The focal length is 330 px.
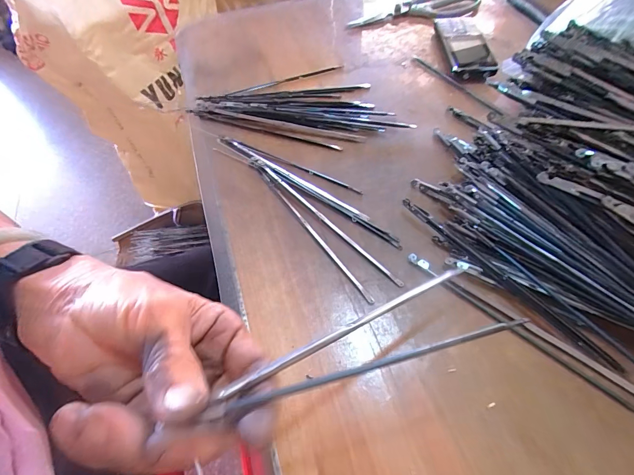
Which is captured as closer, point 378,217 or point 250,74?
point 378,217

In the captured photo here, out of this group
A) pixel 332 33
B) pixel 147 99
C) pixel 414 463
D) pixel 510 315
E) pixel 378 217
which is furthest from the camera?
pixel 147 99

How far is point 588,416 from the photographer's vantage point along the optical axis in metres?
0.21

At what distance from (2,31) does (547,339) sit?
250.3 cm

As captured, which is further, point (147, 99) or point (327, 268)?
point (147, 99)

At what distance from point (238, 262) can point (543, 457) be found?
0.25 metres

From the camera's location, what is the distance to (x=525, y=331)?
23.9 centimetres

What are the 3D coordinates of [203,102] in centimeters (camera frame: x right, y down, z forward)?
(-13.2, -15.6, 38.6)

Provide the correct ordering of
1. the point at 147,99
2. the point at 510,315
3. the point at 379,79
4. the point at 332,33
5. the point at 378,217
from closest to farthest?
the point at 510,315, the point at 378,217, the point at 379,79, the point at 332,33, the point at 147,99

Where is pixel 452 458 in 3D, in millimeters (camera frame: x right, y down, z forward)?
(82, 134, 202)

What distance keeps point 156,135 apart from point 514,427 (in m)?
0.82

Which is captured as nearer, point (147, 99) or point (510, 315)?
point (510, 315)

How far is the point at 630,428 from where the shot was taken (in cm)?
20.6

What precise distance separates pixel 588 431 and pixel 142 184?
1.08 m

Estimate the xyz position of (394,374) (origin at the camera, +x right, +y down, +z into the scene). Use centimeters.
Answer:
(5.3, 9.4, 22.9)

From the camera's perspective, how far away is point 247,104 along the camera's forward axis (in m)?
0.38

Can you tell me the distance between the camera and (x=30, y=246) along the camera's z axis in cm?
20.9

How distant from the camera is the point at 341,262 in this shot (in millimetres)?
279

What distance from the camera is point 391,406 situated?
0.22 meters

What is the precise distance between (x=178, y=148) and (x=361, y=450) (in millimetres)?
748

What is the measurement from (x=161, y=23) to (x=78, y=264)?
25.40 inches

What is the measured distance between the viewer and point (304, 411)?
0.22 metres

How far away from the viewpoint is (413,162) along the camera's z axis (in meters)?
0.34
